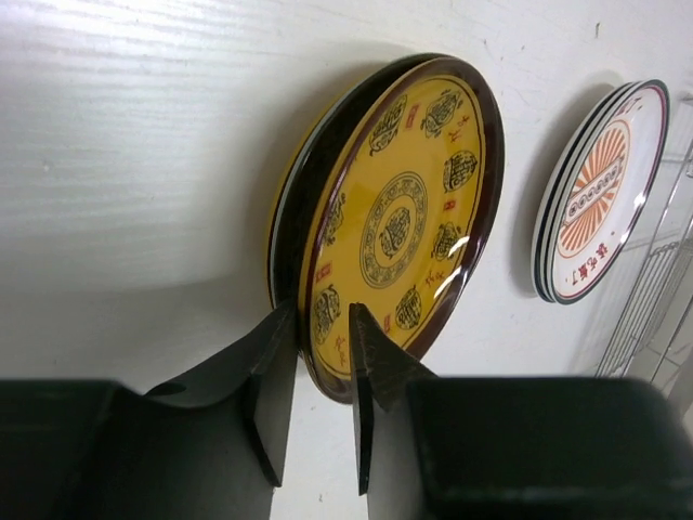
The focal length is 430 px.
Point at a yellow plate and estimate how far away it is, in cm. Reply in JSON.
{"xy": [403, 219], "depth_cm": 20.4}
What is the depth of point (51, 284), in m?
0.13
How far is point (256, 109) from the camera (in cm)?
15.3
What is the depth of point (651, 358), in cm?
86.2
